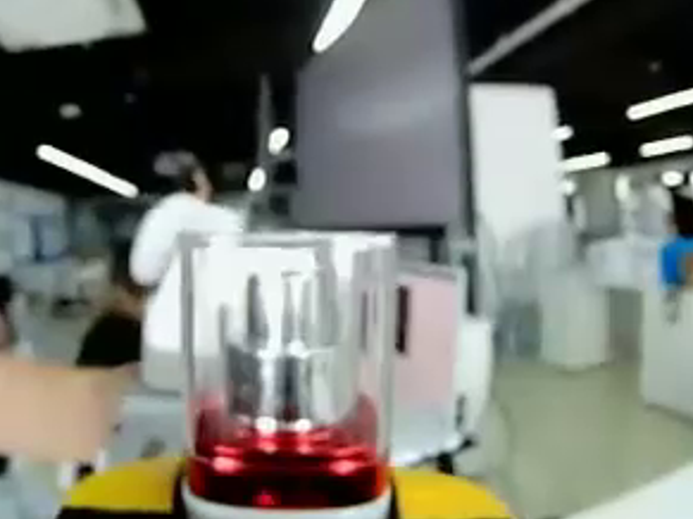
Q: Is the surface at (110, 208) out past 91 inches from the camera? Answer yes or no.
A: yes
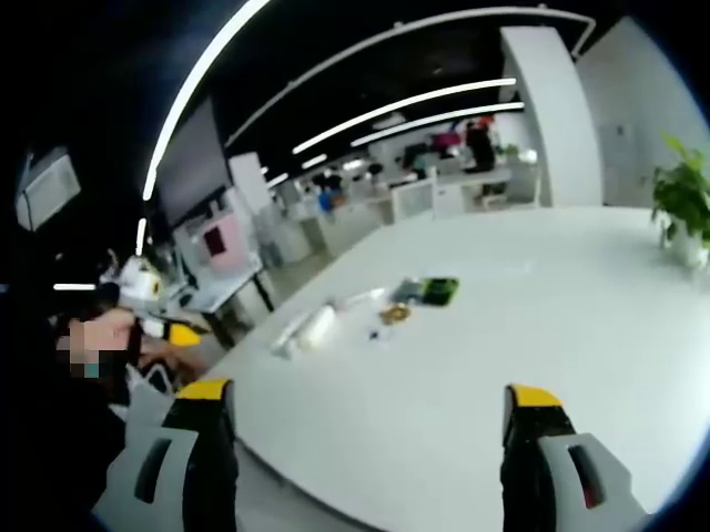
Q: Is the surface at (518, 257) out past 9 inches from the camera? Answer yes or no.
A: yes
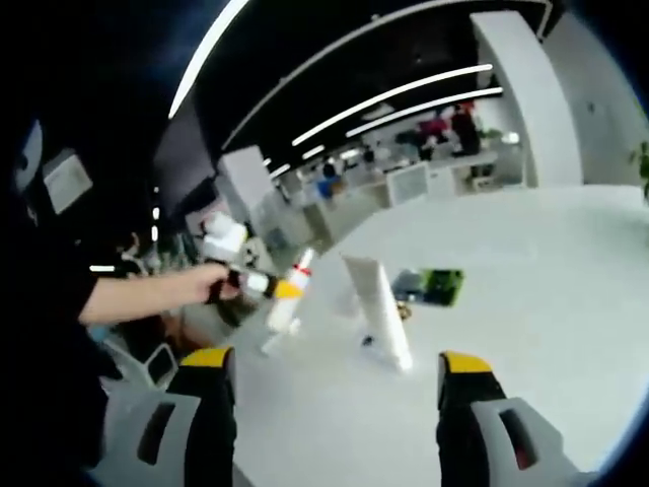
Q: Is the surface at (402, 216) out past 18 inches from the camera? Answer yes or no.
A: yes
